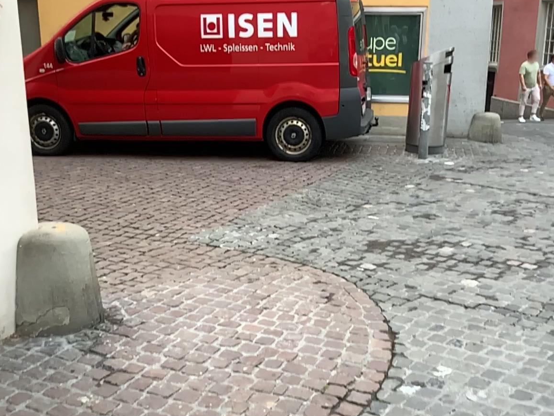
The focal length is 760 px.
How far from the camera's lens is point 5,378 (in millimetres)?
3206

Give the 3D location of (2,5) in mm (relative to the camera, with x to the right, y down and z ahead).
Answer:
(-1194, -875, 3387)

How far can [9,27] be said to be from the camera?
11.3ft

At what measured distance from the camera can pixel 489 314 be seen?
13.1 feet

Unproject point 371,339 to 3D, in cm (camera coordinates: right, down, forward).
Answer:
(46, 64, 368)

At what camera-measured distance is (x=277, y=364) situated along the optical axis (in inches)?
133

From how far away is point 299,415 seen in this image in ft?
9.68

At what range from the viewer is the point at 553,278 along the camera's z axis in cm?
455

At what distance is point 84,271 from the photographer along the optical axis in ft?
12.1

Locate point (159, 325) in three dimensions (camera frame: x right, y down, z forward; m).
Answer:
(-0.58, 0.58, 3.77)

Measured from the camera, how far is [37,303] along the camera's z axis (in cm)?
364

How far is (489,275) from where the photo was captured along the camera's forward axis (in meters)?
4.64
